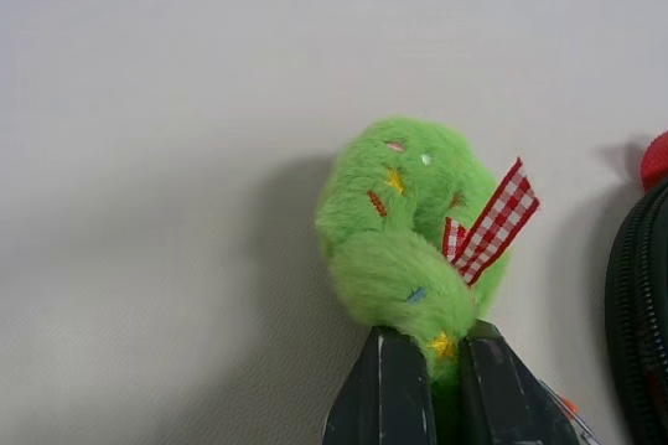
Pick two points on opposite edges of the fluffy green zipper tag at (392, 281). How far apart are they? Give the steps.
Actual span ≈ 3.7 cm
Edges: (324, 260), (486, 311)
Span in pixels = √((486 − 324)² + (311 − 260)²) = 170 px
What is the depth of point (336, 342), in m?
0.114
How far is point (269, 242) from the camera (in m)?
0.123
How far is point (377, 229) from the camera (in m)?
0.099
